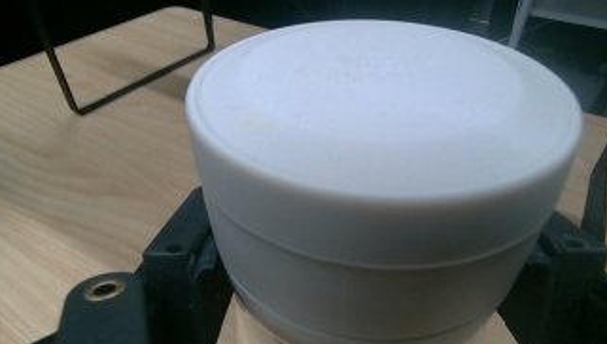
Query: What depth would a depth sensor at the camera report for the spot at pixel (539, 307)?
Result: 0.073 m
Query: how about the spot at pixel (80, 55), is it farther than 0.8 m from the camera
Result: No
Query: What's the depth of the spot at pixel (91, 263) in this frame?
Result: 0.252 m
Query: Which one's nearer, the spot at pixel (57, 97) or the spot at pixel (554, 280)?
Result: The spot at pixel (554, 280)
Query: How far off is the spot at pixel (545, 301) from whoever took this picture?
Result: 0.071 m
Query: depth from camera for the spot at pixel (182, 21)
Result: 0.544 m
